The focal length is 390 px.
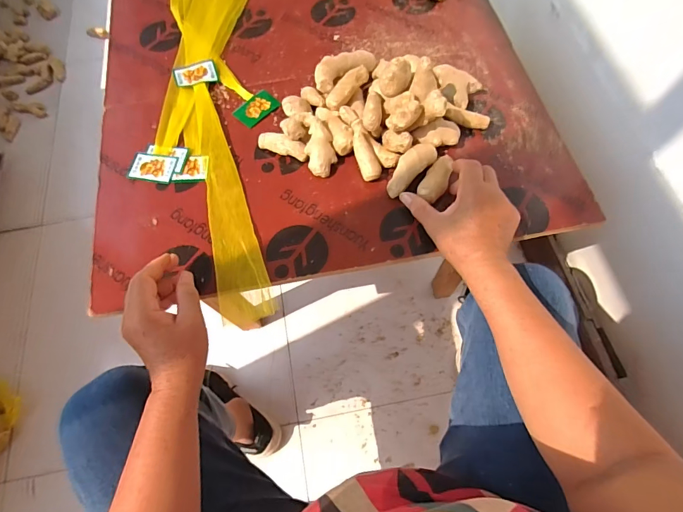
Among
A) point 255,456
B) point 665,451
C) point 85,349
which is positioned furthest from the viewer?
point 85,349

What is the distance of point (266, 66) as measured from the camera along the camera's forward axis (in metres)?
0.59

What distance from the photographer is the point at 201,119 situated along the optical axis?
1.763 ft

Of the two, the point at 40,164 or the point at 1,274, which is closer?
the point at 1,274

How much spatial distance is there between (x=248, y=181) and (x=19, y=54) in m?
1.41

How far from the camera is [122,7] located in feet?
2.13

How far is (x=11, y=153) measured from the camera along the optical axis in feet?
3.82

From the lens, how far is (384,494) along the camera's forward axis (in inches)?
14.07

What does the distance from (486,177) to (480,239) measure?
7.3 centimetres

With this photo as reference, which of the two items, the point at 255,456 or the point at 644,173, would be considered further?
the point at 255,456

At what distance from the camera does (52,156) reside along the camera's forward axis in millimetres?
1158

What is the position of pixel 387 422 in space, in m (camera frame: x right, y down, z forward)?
(0.098, 0.350, 0.815)

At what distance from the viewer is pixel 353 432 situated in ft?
2.65

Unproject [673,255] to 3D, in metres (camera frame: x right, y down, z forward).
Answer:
(0.501, 0.000, 0.585)

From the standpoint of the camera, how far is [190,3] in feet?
2.08

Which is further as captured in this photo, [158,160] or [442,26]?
[442,26]

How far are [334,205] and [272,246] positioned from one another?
0.09 m

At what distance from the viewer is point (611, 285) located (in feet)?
2.35

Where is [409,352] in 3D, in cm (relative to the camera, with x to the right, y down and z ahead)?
(15.4, 21.8, 87.7)

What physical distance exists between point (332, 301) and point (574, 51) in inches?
27.16

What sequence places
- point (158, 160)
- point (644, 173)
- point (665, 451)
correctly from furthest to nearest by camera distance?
point (644, 173), point (158, 160), point (665, 451)

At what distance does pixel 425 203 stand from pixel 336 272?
0.424ft

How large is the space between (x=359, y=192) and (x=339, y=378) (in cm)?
50.5
